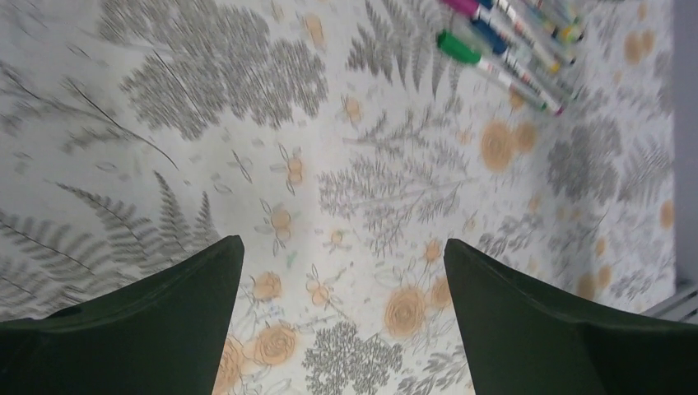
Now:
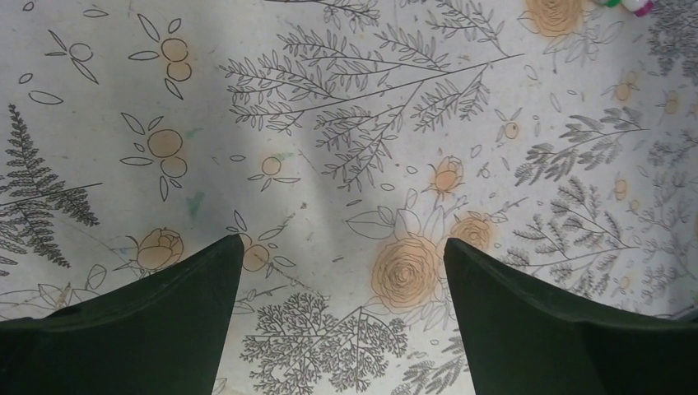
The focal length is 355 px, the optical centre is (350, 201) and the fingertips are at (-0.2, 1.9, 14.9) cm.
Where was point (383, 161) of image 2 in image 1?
[398, 238]
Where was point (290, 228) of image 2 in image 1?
[342, 277]
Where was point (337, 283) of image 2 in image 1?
[365, 316]
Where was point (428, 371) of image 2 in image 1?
[413, 384]
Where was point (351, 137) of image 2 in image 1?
[382, 222]
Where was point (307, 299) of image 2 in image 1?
[346, 326]
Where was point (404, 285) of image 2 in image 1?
[403, 320]
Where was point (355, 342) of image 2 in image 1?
[371, 359]
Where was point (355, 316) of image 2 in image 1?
[373, 340]
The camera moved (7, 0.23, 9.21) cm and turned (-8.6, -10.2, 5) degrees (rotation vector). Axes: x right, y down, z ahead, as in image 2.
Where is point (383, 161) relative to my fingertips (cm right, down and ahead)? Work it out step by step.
Same point in image 1: (398, 238)
Lens distortion: small
Without the rotation = (398, 238) rotated by (8.6, 10.2, -5) degrees = (465, 178)
Disparity in x = 465 − 383 = 82 px
Pixels from centre = 465 − 350 = 115 px
Depth = (focal length × move right − pixels from centre × move ahead) / disparity = (355 × 7 − 115 × 9.21) / 82 = (2485 − 1059.15) / 82 = 1425.85 / 82 = 17.4 cm
Right of the camera = (x − centre x) × depth / focal length = (383 − 350) × 17.4 / 355 = 1.6 cm
Down from the camera = (y − centre y) × depth / focal length = (161 − 201) × 17.4 / 355 = -2.0 cm
From the fingertips = (right, down, depth) − fingertips = (1.6, -2.0, 17.4) − (-0.2, 1.9, 14.9) = (1.8, -3.9, 2.5) cm
Between the fingers? no
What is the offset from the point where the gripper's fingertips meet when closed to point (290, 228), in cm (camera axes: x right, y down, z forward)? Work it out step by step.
Same point in image 1: (342, 277)
Lens distortion: small
Without the rotation = (342, 277) rotated by (8.6, 10.2, -5) degrees = (410, 221)
Disparity in x = 410 − 290 = 120 px
Pixels from centre = 410 − 350 = 60 px
Depth = (focal length × move right − pixels from centre × move ahead) / disparity = (355 × 7 − 60 × 9.21) / 120 = (2485 − 552.6) / 120 = 1932.4 / 120 = 16.1 cm
Right of the camera = (x − centre x) × depth / focal length = (290 − 350) × 16.1 / 355 = -2.7 cm
Down from the camera = (y − centre y) × depth / focal length = (228 − 201) × 16.1 / 355 = 1.2 cm
From the fingertips = (right, down, depth) − fingertips = (-2.7, 1.2, 16.1) − (-0.2, 1.9, 14.9) = (-2.5, -0.7, 1.2) cm
Between the fingers? maybe
